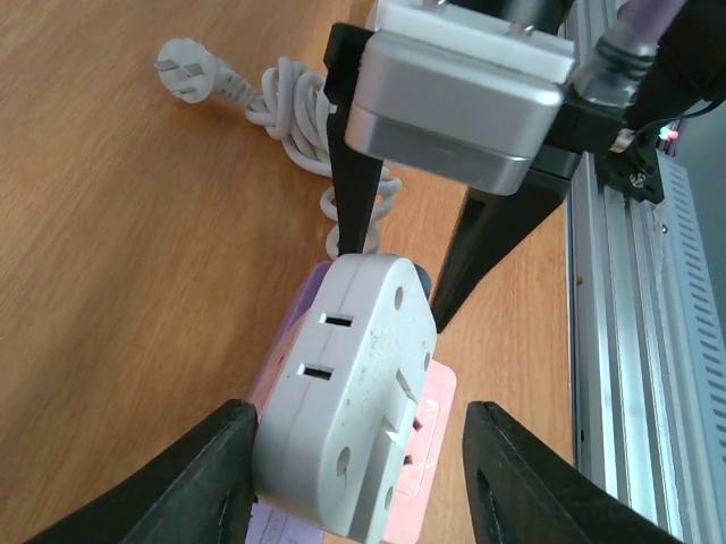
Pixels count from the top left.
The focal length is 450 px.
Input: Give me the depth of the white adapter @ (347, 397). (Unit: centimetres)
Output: That's 9.3 centimetres.
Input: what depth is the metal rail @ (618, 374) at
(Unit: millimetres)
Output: I'd say 311 millimetres.
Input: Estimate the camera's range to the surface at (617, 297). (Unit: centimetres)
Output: I'd estimate 34.4 centimetres.
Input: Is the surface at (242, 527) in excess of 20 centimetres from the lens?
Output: no
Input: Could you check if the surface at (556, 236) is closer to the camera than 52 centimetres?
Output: yes
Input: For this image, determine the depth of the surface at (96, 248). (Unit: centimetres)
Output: 22.0 centimetres.
